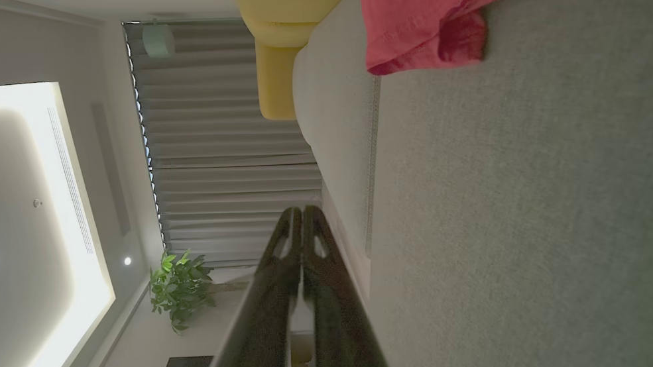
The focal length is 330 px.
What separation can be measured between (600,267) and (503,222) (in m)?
0.049

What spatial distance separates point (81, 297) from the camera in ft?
9.566

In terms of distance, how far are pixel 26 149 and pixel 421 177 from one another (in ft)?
10.386

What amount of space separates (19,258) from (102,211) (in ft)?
3.324

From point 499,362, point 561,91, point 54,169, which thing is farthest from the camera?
point 54,169

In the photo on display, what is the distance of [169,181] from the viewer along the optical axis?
376.3 centimetres

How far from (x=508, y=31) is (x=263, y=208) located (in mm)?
3983

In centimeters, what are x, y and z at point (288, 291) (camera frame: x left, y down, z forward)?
(0.9, 2.5, 7.3)

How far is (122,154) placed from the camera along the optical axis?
3551 mm

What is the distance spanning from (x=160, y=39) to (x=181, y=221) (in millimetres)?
2144

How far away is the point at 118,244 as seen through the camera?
3.499 metres

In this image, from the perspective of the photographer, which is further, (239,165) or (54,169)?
(239,165)

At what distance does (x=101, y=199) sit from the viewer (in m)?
3.201

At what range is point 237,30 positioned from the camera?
3315mm

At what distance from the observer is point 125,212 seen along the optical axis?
3.661 meters

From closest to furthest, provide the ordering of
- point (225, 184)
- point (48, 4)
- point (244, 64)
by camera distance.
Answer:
point (48, 4) → point (244, 64) → point (225, 184)

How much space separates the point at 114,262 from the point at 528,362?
13.614 feet

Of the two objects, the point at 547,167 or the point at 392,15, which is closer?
the point at 547,167

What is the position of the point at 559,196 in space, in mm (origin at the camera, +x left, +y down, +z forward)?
(-95, 5, 139)

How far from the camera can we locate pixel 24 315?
221.0cm

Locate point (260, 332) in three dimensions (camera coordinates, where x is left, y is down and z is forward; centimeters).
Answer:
(1.3, 2.9, 6.1)

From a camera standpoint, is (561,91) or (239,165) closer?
(561,91)

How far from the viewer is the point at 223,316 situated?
11.099 ft
